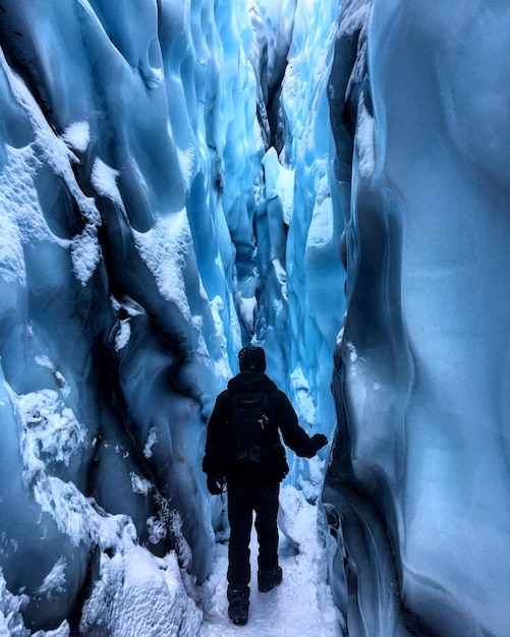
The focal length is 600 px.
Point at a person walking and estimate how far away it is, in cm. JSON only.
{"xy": [251, 469], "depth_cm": 369.7}
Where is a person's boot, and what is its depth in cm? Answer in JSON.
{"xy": [238, 603], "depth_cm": 365.0}
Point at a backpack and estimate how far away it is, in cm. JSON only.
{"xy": [253, 439], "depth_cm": 368.9}
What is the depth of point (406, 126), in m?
2.842
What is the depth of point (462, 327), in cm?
260.6
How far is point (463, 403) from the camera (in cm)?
257.8
